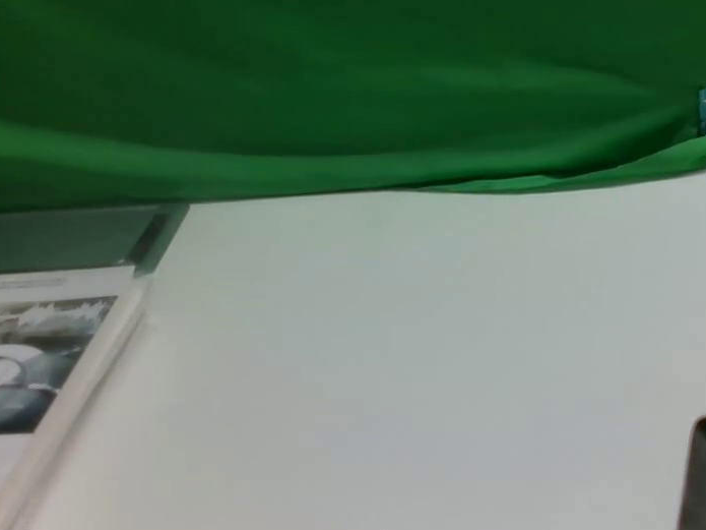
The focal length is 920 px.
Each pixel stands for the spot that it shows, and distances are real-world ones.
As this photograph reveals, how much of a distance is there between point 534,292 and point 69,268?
25.4 centimetres

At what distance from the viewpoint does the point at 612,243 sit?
1.587 ft

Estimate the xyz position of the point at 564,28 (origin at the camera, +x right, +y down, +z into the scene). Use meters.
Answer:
(0.128, -0.143, 0.548)

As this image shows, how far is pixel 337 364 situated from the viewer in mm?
410

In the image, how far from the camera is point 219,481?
13.77 inches

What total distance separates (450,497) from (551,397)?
0.233ft

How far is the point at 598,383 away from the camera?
381 mm

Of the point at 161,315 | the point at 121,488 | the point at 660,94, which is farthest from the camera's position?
the point at 660,94

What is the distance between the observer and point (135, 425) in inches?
15.13

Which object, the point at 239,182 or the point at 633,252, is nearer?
the point at 633,252

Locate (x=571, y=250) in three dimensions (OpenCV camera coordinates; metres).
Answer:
(0.115, -0.007, 0.481)

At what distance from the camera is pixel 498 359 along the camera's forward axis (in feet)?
1.32

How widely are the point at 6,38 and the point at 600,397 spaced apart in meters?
0.40

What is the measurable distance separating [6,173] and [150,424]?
0.28 m

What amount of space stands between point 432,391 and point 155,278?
0.585ft

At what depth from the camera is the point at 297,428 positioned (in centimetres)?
37.3

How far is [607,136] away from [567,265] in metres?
0.15

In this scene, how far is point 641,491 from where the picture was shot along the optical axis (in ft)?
1.06

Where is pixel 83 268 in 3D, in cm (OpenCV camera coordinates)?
(-14.7, 0.1, 51.3)

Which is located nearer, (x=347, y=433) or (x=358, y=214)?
(x=347, y=433)

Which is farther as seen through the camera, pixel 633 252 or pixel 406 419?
pixel 633 252

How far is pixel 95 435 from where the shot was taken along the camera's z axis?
0.38 meters

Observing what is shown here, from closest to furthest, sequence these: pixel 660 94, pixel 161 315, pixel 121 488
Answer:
pixel 121 488 → pixel 161 315 → pixel 660 94
